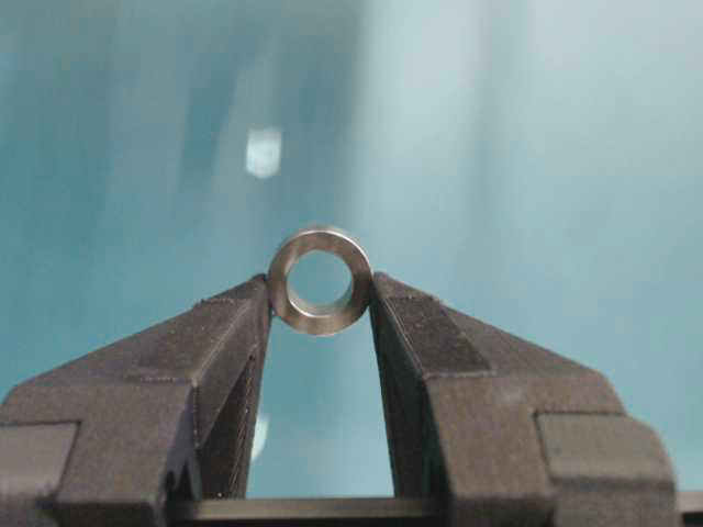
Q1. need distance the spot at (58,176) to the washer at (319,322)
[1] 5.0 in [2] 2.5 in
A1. 1

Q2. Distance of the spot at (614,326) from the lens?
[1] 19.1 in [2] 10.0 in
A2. 2

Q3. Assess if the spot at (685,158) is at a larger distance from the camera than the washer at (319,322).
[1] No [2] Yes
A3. 2

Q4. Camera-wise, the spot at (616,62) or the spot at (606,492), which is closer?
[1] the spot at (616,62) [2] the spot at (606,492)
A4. 2

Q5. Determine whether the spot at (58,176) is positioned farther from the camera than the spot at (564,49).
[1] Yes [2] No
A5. 2

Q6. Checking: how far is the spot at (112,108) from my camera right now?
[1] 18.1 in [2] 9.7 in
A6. 2

